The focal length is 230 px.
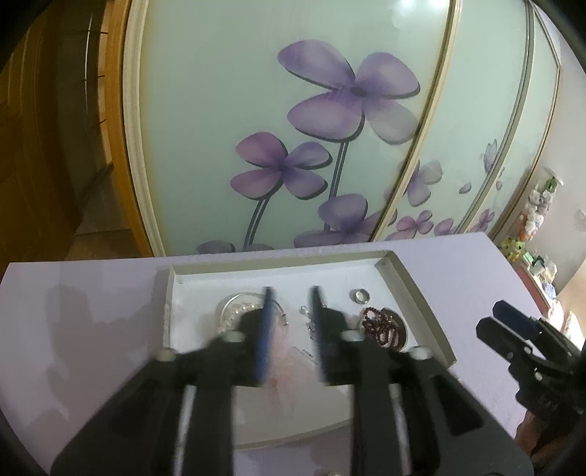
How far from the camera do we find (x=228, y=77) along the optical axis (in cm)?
37.8

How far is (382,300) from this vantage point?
270 millimetres

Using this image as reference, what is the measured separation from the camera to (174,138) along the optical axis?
43.6 centimetres

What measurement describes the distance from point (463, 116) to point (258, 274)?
37.28 inches

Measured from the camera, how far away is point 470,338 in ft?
0.770

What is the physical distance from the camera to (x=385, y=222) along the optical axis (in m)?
0.831

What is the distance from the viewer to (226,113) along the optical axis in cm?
43.6

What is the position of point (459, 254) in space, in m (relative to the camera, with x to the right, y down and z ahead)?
(0.359, 0.033, 0.385)

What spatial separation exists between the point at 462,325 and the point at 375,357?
312mm

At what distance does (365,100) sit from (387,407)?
62.7cm

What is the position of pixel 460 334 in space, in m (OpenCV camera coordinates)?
(0.248, 0.140, 0.239)

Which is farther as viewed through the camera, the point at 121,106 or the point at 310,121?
the point at 310,121

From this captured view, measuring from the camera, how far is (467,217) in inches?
44.18

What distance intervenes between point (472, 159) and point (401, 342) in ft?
3.484

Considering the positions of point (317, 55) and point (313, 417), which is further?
point (317, 55)

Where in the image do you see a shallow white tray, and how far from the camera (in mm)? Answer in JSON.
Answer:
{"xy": [410, 289], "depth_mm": 268}

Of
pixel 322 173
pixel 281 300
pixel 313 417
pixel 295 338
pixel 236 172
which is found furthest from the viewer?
pixel 322 173

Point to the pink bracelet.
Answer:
[284, 361]

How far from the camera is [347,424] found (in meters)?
0.152
